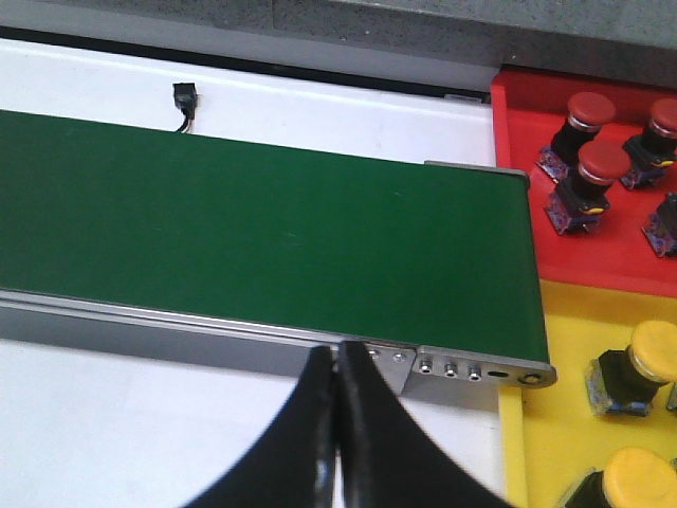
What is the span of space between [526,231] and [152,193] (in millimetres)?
257

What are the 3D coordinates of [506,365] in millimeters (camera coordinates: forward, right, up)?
(295, 96, -70)

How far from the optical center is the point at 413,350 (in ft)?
0.981

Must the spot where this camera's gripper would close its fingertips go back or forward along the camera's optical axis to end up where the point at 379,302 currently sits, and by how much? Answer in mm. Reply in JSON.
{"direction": "forward", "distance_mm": 200}

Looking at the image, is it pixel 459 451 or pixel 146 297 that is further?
pixel 459 451

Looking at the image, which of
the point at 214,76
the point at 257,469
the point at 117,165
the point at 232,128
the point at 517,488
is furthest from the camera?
the point at 214,76

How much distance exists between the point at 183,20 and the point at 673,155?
464 millimetres

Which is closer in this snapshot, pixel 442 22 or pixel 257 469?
pixel 257 469

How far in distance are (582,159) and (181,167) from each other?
0.296m

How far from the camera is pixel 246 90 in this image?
1.764ft

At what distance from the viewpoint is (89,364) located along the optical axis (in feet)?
1.163

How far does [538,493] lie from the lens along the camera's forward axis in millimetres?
317

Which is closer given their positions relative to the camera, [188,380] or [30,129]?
[188,380]

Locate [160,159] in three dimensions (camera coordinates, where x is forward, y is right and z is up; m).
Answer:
(0.377, -0.126, 0.059)

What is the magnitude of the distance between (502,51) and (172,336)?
1.248ft

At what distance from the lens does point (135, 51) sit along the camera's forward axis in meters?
0.568

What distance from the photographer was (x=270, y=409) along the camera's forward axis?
34.4 cm

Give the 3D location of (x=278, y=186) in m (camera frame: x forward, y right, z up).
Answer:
(0.369, -0.040, 0.039)

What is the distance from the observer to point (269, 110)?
52.2 centimetres

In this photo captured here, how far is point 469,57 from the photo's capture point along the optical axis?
495 mm

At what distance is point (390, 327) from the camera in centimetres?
30.6

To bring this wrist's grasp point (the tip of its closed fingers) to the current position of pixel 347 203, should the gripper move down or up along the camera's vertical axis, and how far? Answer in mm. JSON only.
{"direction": "up", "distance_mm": 59}

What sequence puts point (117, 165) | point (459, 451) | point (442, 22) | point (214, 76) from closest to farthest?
point (459, 451), point (117, 165), point (442, 22), point (214, 76)

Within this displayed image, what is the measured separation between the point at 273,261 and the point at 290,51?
0.951 ft

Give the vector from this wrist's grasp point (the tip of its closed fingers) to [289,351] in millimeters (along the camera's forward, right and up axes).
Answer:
(204, -31, -36)

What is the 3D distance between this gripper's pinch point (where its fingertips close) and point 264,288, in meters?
0.207

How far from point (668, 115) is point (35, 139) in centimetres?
49.2
